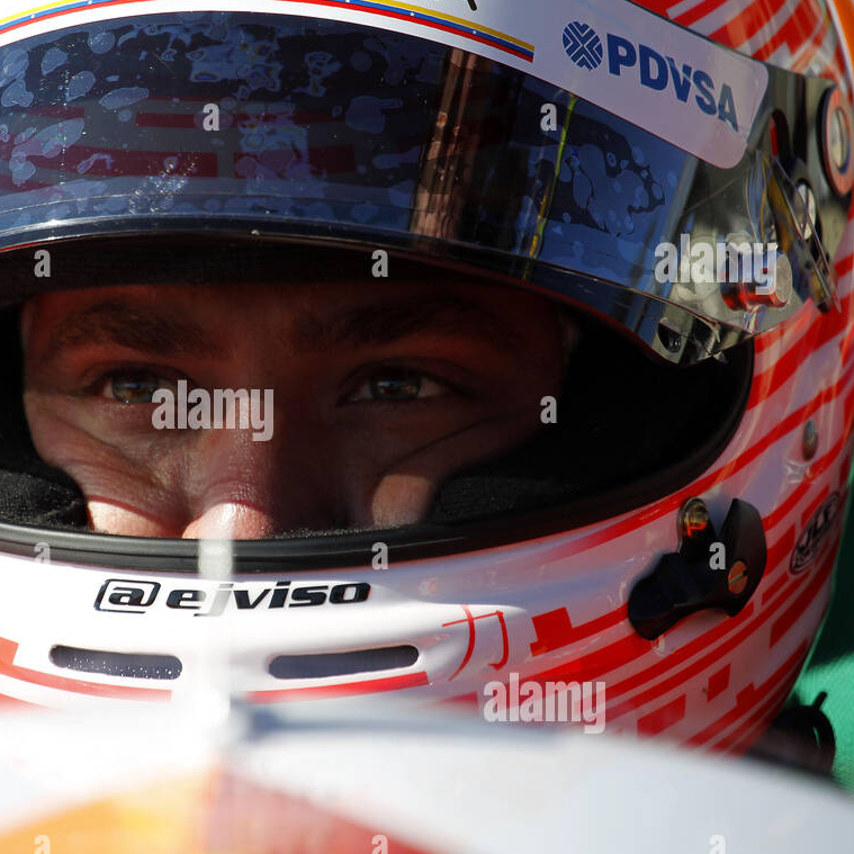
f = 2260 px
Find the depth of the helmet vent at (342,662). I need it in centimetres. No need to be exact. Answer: 52 cm
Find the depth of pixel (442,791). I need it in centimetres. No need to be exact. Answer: 38 cm
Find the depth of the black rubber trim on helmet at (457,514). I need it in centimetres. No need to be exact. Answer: 54 cm
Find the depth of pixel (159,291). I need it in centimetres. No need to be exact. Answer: 56 cm
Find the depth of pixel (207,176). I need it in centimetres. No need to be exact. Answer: 51 cm
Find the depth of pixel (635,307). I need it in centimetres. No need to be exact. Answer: 53 cm
